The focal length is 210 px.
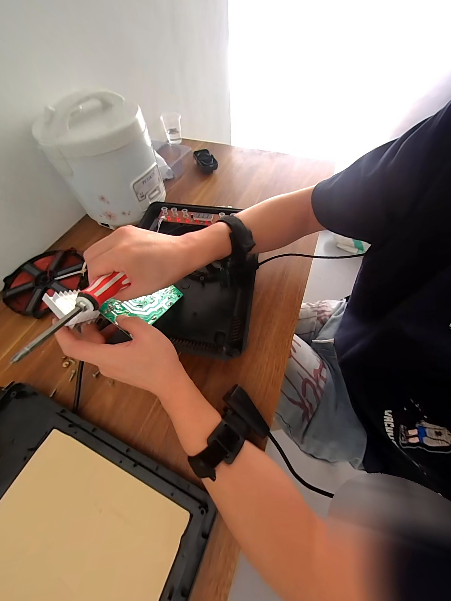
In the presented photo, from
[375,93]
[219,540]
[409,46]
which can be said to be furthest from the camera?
[375,93]

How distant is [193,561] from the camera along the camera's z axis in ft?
0.793

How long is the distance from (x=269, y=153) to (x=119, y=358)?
81.0 centimetres

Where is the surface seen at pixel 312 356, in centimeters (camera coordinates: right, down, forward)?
(18.5, 12.0, 45.3)

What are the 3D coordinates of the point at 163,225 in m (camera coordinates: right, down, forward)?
(-0.140, -0.170, 0.482)

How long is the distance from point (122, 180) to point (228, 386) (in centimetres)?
48.6

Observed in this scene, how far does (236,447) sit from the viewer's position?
24.3cm

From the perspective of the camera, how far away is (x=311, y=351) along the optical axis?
46.8 cm

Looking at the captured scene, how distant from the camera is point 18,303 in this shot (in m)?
0.424

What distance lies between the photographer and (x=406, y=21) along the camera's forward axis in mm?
665

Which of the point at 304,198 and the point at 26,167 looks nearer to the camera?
the point at 304,198

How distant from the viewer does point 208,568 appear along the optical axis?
0.793 feet

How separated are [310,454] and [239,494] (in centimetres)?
27.8

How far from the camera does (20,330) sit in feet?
1.316

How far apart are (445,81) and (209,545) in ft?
5.391

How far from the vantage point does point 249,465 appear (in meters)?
0.255

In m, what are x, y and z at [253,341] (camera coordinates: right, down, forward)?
(0.049, 0.073, 0.375)

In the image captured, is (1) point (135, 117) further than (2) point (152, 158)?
No

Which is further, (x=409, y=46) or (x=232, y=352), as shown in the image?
(x=409, y=46)

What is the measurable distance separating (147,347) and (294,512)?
0.238 metres

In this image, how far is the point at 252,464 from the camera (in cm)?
25.6

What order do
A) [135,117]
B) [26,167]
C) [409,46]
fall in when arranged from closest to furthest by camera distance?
1. [135,117]
2. [26,167]
3. [409,46]

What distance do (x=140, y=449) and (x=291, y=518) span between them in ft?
0.663
